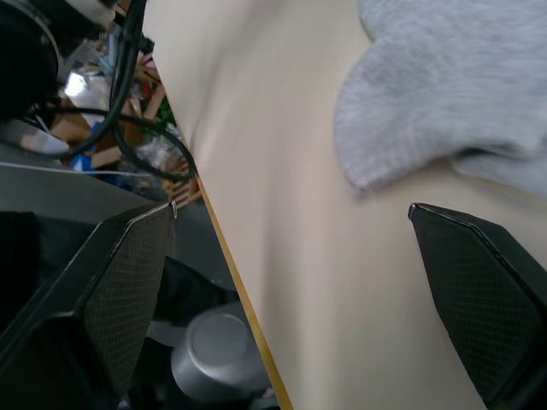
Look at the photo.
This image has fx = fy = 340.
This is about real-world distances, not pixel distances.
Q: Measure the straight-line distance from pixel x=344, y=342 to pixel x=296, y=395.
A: 3.0 centimeters or so.
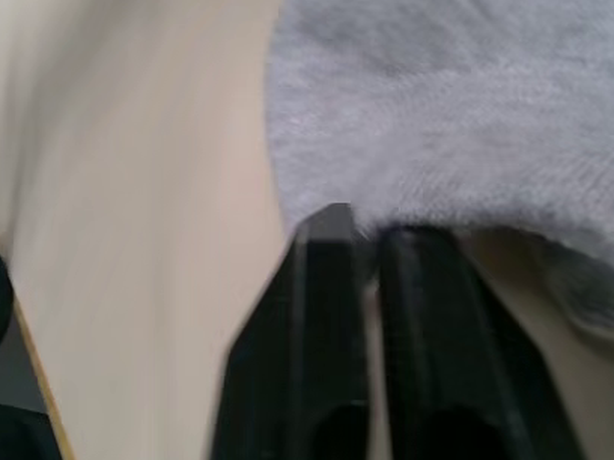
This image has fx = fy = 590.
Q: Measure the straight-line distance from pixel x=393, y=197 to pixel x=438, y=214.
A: 0.8 centimeters or so.
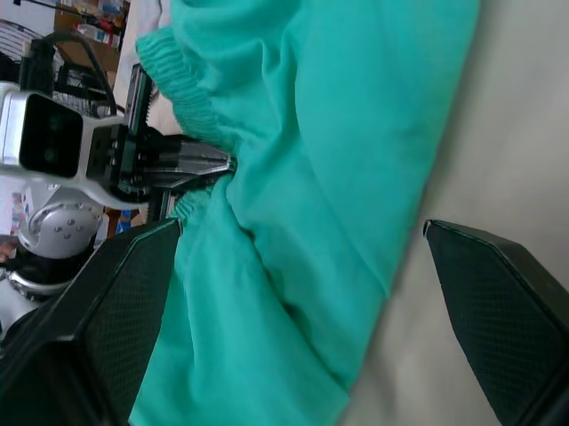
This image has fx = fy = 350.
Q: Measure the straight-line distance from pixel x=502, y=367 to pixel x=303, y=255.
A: 7.1 centimeters or so.
